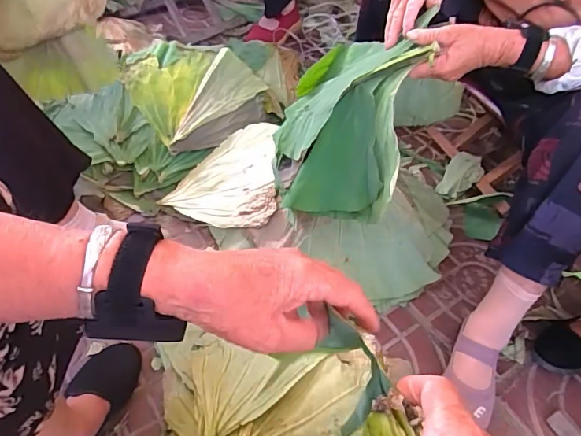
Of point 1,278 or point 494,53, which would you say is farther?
point 494,53

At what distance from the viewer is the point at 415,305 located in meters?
0.855

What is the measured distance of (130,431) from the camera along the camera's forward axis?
0.681 meters

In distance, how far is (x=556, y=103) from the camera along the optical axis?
0.744 meters

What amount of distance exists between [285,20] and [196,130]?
614 mm

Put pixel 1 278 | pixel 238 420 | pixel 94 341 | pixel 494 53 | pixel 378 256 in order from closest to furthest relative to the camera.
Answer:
pixel 1 278 < pixel 238 420 < pixel 494 53 < pixel 94 341 < pixel 378 256

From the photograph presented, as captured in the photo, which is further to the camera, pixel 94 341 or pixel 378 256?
pixel 378 256

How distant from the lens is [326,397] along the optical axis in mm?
618

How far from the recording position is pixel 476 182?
1043mm

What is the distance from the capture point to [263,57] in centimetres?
119.9

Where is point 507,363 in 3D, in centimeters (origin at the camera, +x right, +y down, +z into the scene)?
(37.9, 25.5, 79.7)

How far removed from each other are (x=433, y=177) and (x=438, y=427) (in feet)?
3.008

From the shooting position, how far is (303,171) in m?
0.722

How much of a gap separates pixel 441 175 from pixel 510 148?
20.9 cm

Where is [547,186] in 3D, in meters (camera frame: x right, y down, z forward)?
(0.346, -0.043, 0.614)

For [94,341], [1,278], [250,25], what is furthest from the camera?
[250,25]

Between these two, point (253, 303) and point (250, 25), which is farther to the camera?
point (250, 25)

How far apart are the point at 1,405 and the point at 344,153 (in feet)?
1.708

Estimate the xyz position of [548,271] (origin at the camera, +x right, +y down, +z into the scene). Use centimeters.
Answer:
(36.4, 7.5, 64.4)

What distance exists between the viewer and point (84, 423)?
0.616 m

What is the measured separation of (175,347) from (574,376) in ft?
2.213

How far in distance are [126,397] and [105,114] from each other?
61.8cm

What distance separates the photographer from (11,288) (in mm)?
263
